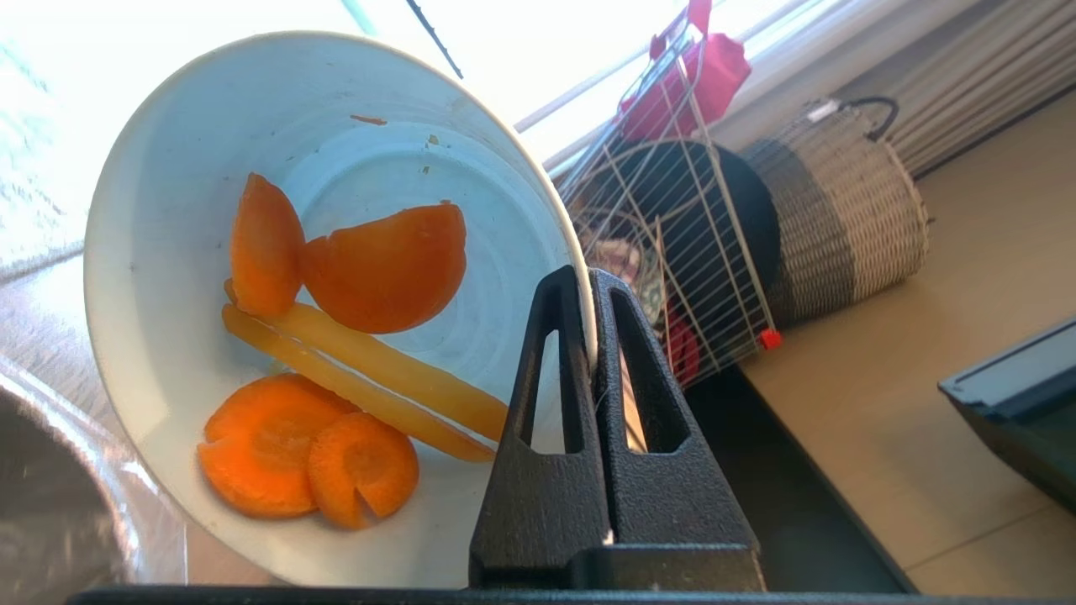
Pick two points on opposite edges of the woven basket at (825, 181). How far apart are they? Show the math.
Physical size ~ 37.5 cm
Edges: (805, 109), (860, 300)
Size in the image = sqrt((860 - 805)**2 + (300 - 109)**2) = 199 px
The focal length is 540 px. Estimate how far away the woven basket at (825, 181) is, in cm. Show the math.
Distance from the camera = focal length * physical size / size in the image = 540 * 37.5 / 199 = 101.8 cm
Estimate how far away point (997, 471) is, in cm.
68.8
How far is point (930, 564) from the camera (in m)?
0.665
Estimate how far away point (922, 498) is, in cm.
71.7
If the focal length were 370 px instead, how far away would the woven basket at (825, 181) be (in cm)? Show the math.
Distance from the camera = focal length * physical size / size in the image = 370 * 37.5 / 199 = 69.7 cm
